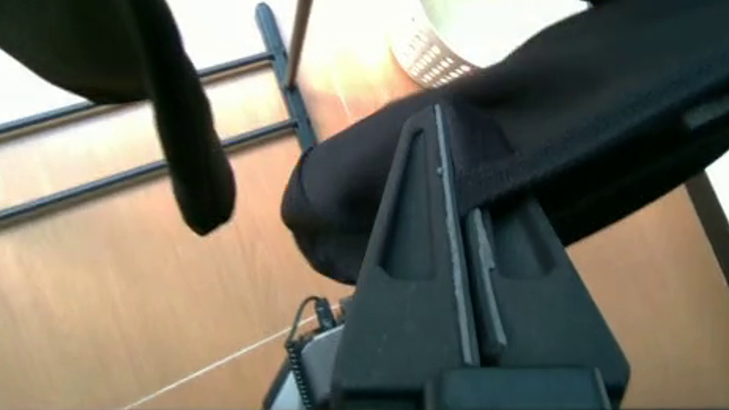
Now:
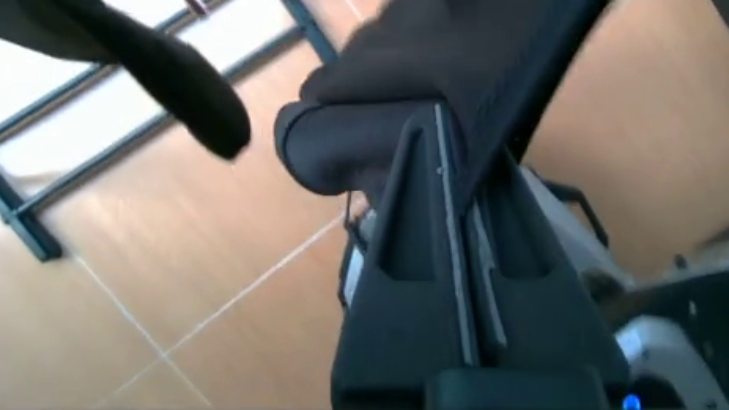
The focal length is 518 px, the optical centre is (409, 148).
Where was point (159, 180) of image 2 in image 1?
[92, 246]
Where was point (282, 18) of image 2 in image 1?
[276, 111]
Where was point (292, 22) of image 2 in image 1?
[285, 117]
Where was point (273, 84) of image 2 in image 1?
[249, 174]
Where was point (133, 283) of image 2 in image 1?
[14, 359]
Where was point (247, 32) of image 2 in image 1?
[239, 116]
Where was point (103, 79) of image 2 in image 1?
[72, 124]
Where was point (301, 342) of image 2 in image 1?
out of view
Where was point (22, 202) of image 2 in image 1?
out of view
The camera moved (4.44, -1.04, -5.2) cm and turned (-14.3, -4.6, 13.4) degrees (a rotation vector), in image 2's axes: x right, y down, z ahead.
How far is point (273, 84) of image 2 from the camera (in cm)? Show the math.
In image 1: (249, 174)
Lens distortion: small
With the camera's turn undone = (249, 174) rotated by (14.3, 4.6, -13.4) degrees = (287, 77)
Shift in x = 287 - 273 = 14 px
Pixels from centre = 287 - 409 = -122 px
Depth = (focal length * move right - pixels from centre * move ahead) / shift = (518 * 4.44 - (-122) * (-5.2)) / 14 = (2299.92 - 634.4) / 14 = 1665.52 / 14 = 119.0 cm
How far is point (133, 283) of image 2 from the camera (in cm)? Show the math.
In image 1: (14, 359)
Lens distortion: small
With the camera's turn undone = (14, 359) rotated by (14.3, 4.6, -13.4) degrees = (141, 283)
Shift in x = 141 - 133 = 8 px, too small to triangulate
Depth by eye ~ 116.9 cm
